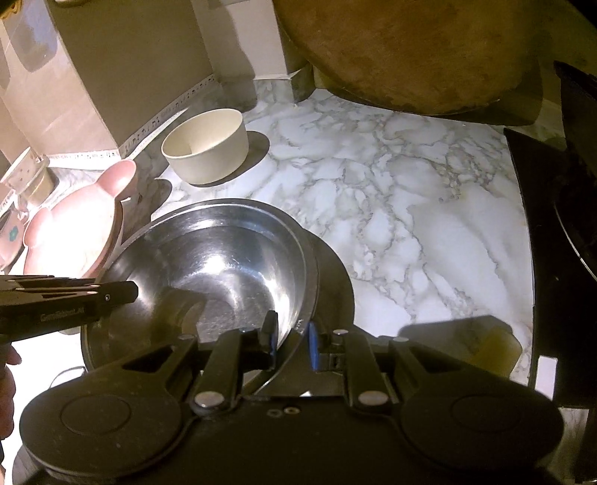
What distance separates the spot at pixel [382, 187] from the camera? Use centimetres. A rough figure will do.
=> I'd estimate 29 centimetres.
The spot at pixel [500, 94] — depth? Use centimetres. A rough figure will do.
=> The camera is 27 centimetres from the spot at pixel [500, 94].
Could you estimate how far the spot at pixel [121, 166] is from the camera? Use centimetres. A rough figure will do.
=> 30 centimetres, roughly.
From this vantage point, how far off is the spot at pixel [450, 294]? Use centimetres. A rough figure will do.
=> Its depth is about 21 centimetres.
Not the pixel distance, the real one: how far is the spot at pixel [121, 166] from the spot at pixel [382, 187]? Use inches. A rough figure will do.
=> Roughly 13 inches in a straight line.
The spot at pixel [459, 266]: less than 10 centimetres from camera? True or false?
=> False
